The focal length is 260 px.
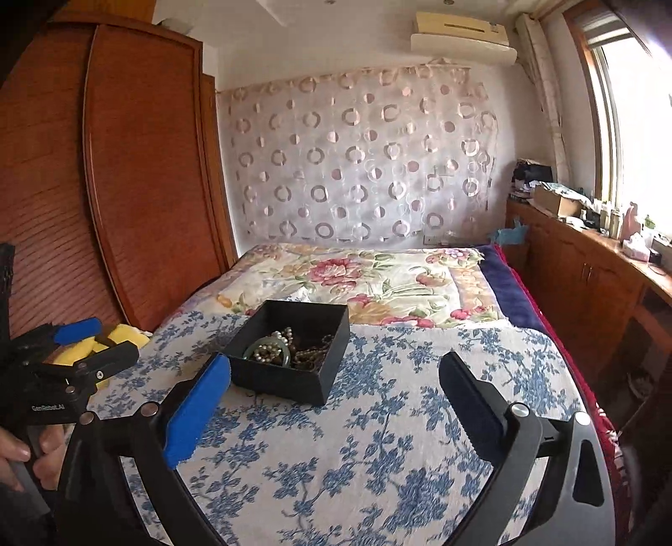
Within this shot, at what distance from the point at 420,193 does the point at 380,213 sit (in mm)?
371

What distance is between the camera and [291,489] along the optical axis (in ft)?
0.58

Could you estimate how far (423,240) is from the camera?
6.829 feet

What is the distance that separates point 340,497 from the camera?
0.17 metres

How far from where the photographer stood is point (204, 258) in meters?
1.26

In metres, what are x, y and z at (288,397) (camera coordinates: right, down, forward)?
(-0.053, 0.130, 0.272)

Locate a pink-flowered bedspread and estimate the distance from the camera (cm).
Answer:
(378, 281), 113.9 cm

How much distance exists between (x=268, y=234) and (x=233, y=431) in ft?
7.31

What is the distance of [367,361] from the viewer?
32.4cm

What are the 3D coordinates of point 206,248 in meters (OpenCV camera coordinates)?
(-0.698, -0.193, 1.282)

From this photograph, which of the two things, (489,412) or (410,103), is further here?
(410,103)

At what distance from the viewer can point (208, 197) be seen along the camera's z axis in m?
1.24

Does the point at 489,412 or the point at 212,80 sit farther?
the point at 212,80

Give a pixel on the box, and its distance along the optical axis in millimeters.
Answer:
[290, 378], 254 millimeters

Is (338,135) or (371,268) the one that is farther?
(338,135)

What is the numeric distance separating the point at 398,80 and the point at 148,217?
6.360ft

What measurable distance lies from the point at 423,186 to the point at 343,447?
2.04m

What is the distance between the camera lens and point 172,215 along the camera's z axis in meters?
1.01

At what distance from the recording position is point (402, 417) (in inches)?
9.43
